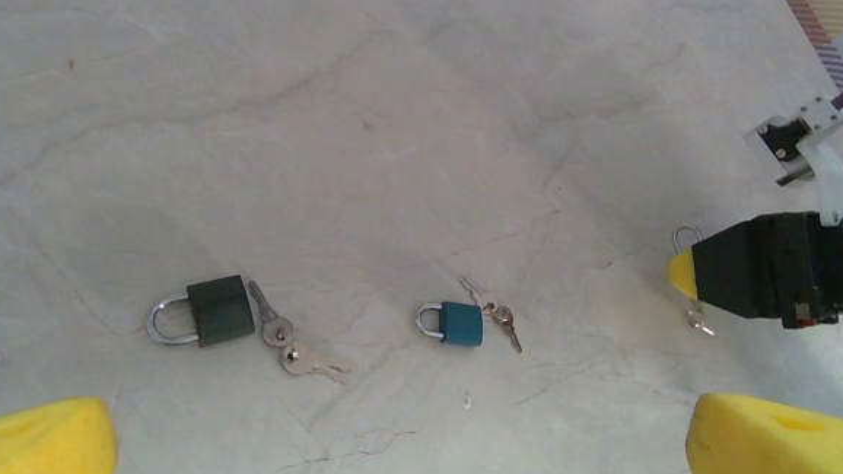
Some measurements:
Scanning the photo from the right edge inward, does the blue padlock near column 460, row 321 show up earlier than the small key near column 298, row 360?
A: no
B: yes
Answer:
B
To set a cup at the far left of the pair in the image, next to which object should it go, the dark padlock near column 220, row 309 or the blue padlock near column 460, row 321?
A: the dark padlock
B: the blue padlock
Answer:
A
